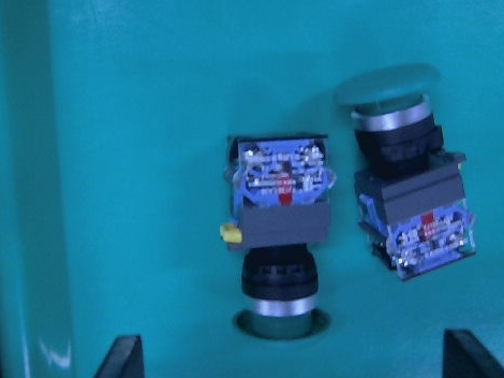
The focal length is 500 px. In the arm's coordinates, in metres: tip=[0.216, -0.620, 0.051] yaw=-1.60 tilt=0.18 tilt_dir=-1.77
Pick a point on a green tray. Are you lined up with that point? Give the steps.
Green tray: pixel (137, 34)
Spot straight below the gripper: (276, 320)
Gap right in the image ~ -0.045 m
Gap up in the image ~ 0.105 m
Image right, in the arm's axes = (cos(yaw), sin(yaw)) = (cos(-1.60), sin(-1.60)) = (-0.029, -1.000)
Image up, in the arm's axes = (-sin(yaw), cos(yaw)) = (1.000, -0.029)
Move = gap right * image right + gap up * image up = -0.045 * (-0.029, -1.000) + 0.105 * (1.000, -0.029) = (0.106, 0.042) m
Target = tip + move = (0.216, -0.620) + (0.106, 0.042) = (0.322, -0.578) m
Distance to move = sqrt(0.106**2 + 0.042**2) = 0.114 m
Lined up (within 0.02 m)? 0.114 >= 0.02, so no
